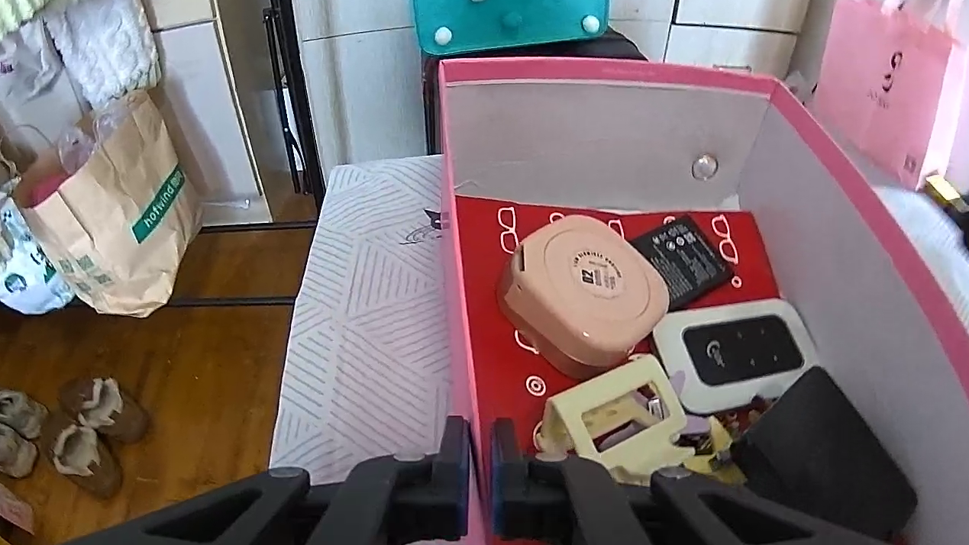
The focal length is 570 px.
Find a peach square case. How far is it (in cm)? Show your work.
Pixel: (581, 292)
Edge pixels: (523, 239), (635, 347)
Span in the image = sqrt((635 - 523)**2 + (347 - 239)**2) = 156 px
Real span ~ 7.2 cm
Depth = focal length * real span / span in the image = 570 * 7.2 / 156 = 26.3 cm
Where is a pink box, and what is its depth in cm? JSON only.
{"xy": [849, 186], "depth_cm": 24.2}
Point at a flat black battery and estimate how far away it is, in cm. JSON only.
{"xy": [687, 259], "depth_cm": 31.1}
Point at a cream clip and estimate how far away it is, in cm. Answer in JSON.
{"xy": [612, 429], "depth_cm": 21.2}
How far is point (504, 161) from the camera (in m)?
0.33
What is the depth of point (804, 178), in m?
0.28
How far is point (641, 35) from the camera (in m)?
1.01
